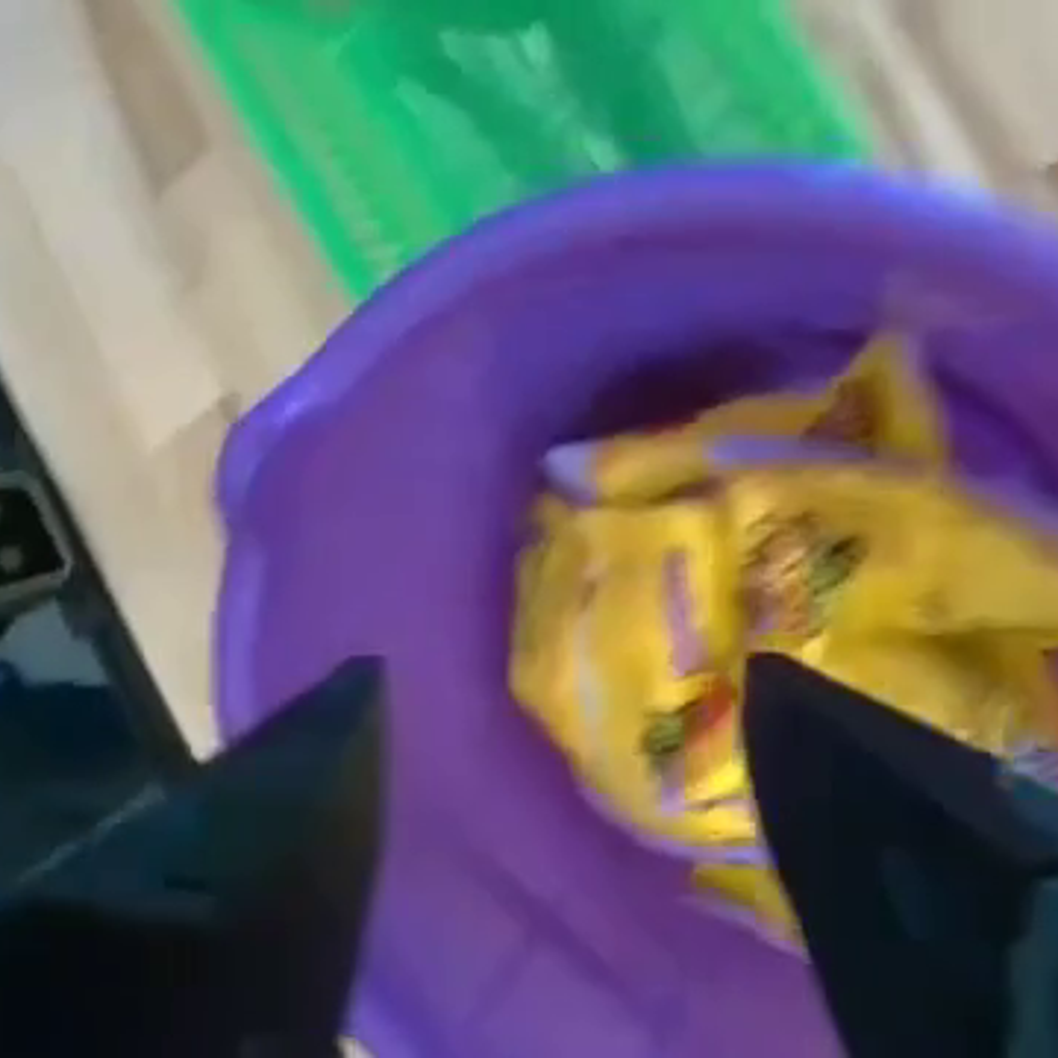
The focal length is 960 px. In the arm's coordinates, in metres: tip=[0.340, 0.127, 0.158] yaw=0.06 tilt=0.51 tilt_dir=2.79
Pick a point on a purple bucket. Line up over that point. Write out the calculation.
Purple bucket: at (371, 568)
Spot straight below the gripper: (709, 594)
Offset right in the image ≈ -0.062 m
Offset up in the image ≈ 0.000 m
Image right, in the arm's axes = (cos(yaw), sin(yaw)) = (cos(0.06), sin(0.06)) = (0.998, 0.060)
Image up, in the arm's axes = (-sin(yaw), cos(yaw)) = (-0.060, 0.998)
Move = offset right · image right + offset up · image up = -0.062 · (0.998, 0.060) + 0.000 · (-0.060, 0.998) = (-0.062, -0.004) m
Target = tip + move = (0.340, 0.127) + (-0.062, -0.004) = (0.278, 0.123) m
Length of the move = √((-0.062)² + (-0.004)²) = 0.062 m
Lined up before the move (within 0.02 m)? 0.062 ≥ 0.02, so no
